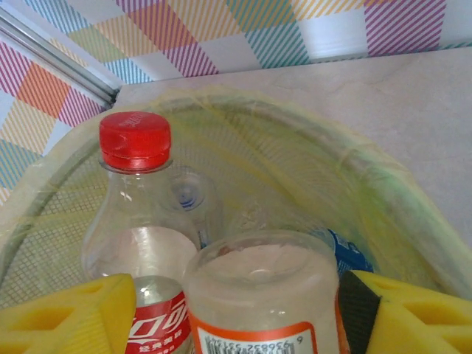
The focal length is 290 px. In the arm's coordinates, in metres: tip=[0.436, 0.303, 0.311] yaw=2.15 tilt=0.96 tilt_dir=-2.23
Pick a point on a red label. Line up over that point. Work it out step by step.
Red label: at (159, 331)
Where the gripper would land: (346, 302)
Error right in the picture ≈ -0.064 m
Error up in the picture ≈ -0.017 m
Picture right, in the arm's axes = (cos(yaw), sin(yaw)) = (cos(2.15), sin(2.15)) = (-0.547, 0.837)
Picture up, in the arm's axes = (-sin(yaw), cos(yaw)) = (-0.837, -0.547)
Move = error right × picture right + error up × picture up = -0.064 × (-0.547, 0.837) + (-0.017) × (-0.837, -0.547) = (0.049, -0.044) m
Target = tip + move = (0.436, 0.303) + (0.049, -0.044) = (0.485, 0.259) m
Length of the move = √(0.049² + (-0.044)²) = 0.066 m
Lined up to begin with (within 0.02 m)? 0.066 ≥ 0.02, so no
